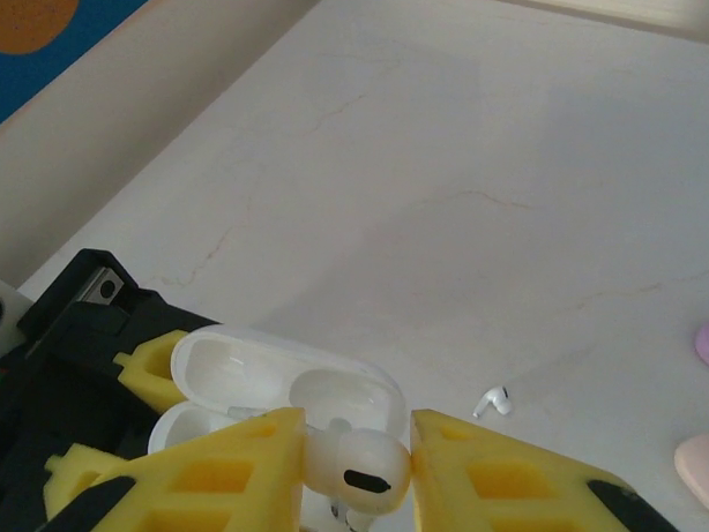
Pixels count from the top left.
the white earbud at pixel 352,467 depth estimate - 8.4 cm
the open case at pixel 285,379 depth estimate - 11.1 cm
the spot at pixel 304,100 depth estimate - 60.8 cm
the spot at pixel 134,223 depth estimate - 57.1 cm
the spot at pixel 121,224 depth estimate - 57.6 cm
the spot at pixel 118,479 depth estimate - 6.3 cm
